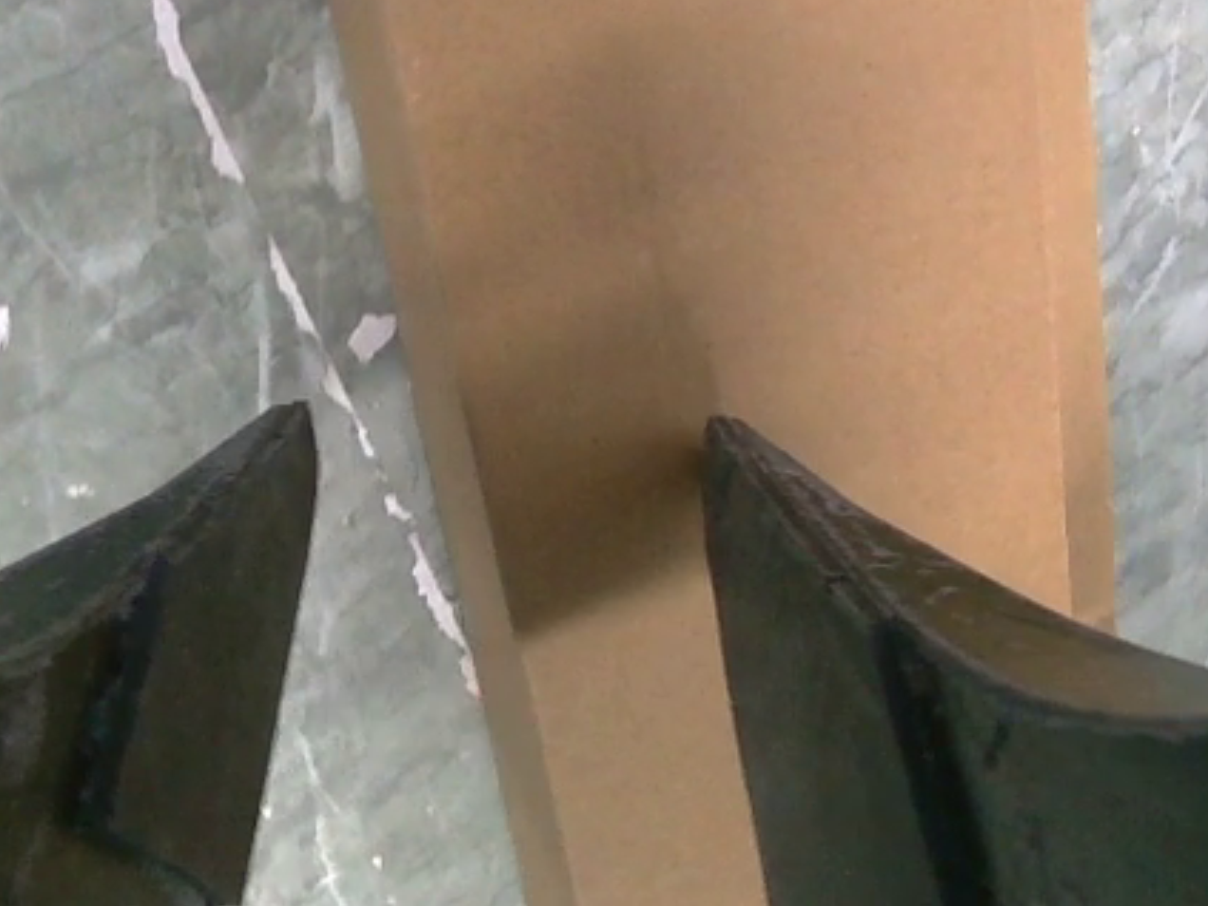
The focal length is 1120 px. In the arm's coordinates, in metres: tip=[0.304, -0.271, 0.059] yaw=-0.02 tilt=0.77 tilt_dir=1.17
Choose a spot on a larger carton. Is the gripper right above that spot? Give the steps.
Larger carton: at (722, 155)
Going straight down, the gripper lands at: (527, 438)
Gap right in the image ≈ 0.024 m
Gap up in the image ≈ 0.037 m
Image right, in the arm's axes = (cos(yaw), sin(yaw)) = (cos(-0.02), sin(-0.02)) = (1.000, -0.020)
Image up, in the arm's axes = (-sin(yaw), cos(yaw)) = (0.020, 1.000)
Move = gap right × image right + gap up × image up = 0.024 × (1.000, -0.020) + 0.037 × (0.020, 1.000) = (0.025, 0.037) m
Target = tip + move = (0.304, -0.271) + (0.025, 0.037) = (0.329, -0.234) m
Length of the move = √(0.025² + 0.037²) = 0.045 m
Lined up (within 0.02 m)? 0.045 ≥ 0.02, so no
